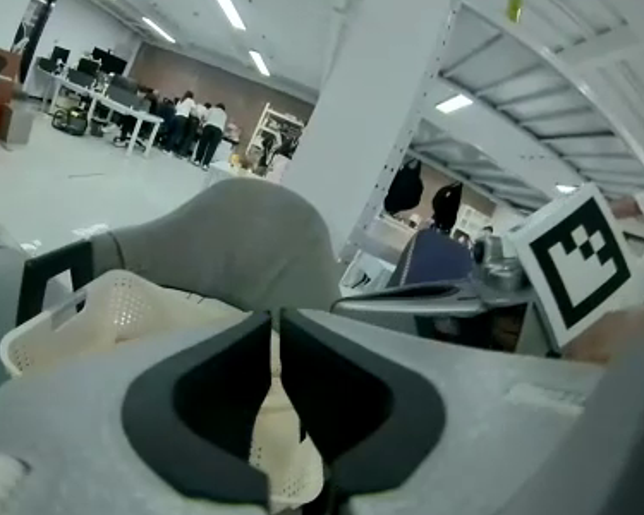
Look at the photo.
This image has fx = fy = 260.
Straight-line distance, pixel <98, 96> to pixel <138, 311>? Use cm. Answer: 441.6 cm
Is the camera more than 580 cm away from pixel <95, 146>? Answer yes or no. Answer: no
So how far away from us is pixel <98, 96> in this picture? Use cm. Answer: 251.6 cm
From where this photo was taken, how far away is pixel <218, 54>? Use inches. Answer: 133.0 in
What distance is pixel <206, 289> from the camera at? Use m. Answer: 0.519 m
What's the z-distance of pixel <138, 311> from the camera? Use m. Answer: 0.395 m
